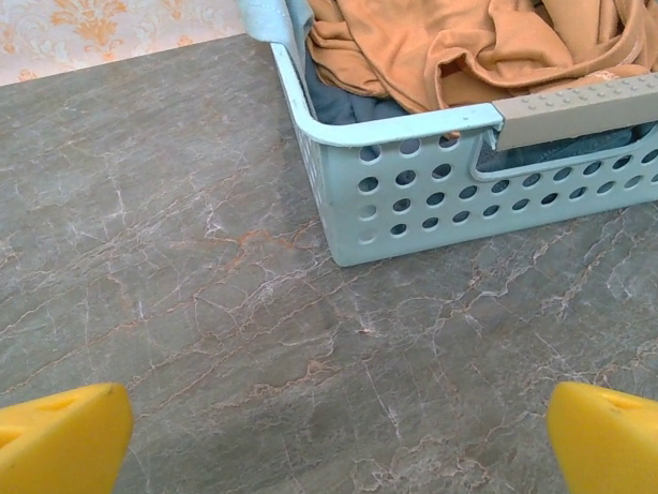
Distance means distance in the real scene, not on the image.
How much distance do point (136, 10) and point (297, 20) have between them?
243 millimetres

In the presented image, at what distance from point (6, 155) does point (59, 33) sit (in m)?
0.138

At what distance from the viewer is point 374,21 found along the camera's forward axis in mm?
223

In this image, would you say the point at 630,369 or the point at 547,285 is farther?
the point at 547,285

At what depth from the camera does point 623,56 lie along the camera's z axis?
0.572ft

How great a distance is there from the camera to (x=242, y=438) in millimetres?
157

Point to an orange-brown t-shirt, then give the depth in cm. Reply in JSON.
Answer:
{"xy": [462, 40], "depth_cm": 19.7}

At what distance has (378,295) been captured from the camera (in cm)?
19.3

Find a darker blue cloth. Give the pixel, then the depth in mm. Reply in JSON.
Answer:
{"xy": [344, 104], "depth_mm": 232}

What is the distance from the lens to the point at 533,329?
0.176 meters

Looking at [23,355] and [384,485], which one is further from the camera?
[23,355]

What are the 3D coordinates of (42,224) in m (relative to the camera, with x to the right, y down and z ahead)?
(-0.165, -0.013, 0.243)

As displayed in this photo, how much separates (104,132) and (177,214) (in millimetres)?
116

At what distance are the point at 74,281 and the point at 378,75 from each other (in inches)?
7.52

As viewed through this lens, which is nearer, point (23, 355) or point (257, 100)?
point (23, 355)

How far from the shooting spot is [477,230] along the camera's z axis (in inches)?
7.83

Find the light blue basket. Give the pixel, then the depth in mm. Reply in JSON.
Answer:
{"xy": [419, 195], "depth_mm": 169}

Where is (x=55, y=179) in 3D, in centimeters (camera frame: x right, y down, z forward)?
(-17.5, -4.3, 26.9)

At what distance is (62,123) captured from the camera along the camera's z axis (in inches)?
12.31

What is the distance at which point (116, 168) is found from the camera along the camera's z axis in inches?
10.70
